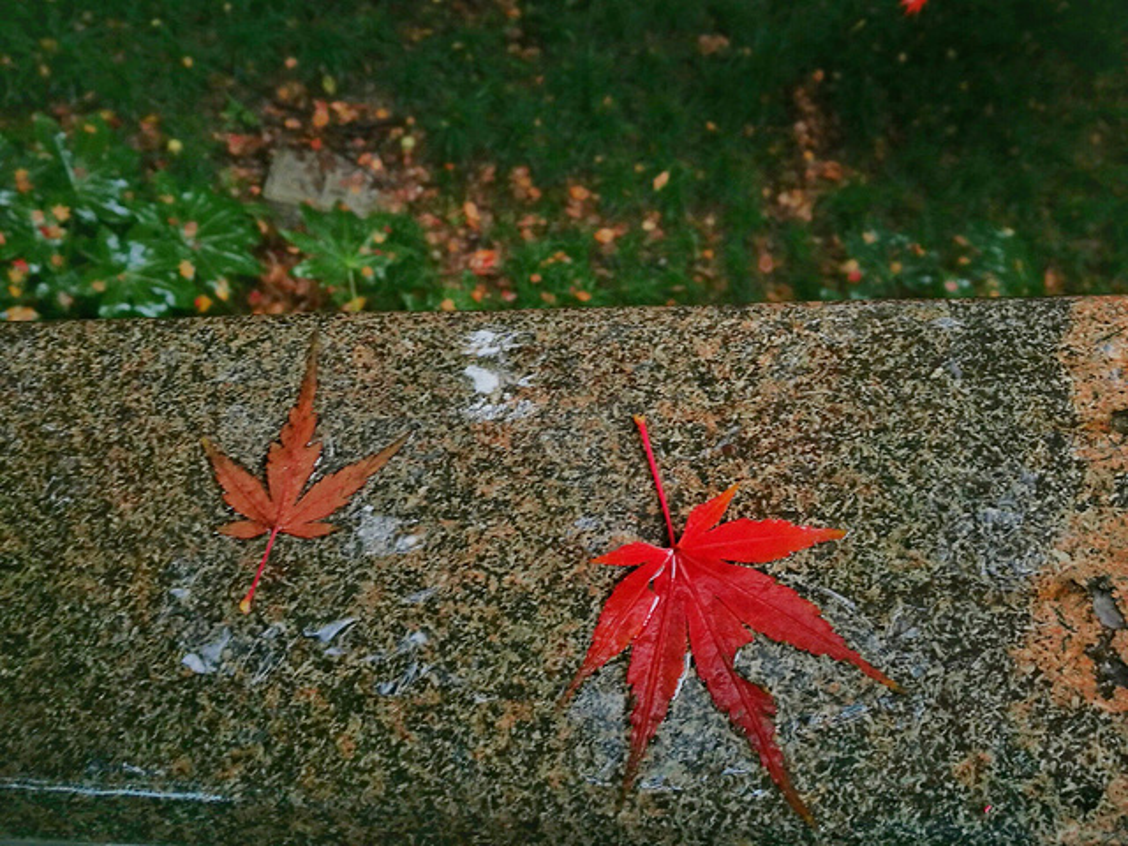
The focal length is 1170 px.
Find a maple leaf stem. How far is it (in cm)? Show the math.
Pixel: (654, 473)
Edge pixels: (638, 415), (674, 545)
Size in the image = sqrt((674 - 638)**2 + (545 - 415)**2) = 135 px
Physical size ~ 3.1 cm
Depth = focal length * physical size / size in the image = 1170 * 3.1 / 135 = 26.9 cm
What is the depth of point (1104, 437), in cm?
26.3
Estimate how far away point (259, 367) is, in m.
0.282
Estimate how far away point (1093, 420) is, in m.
0.265
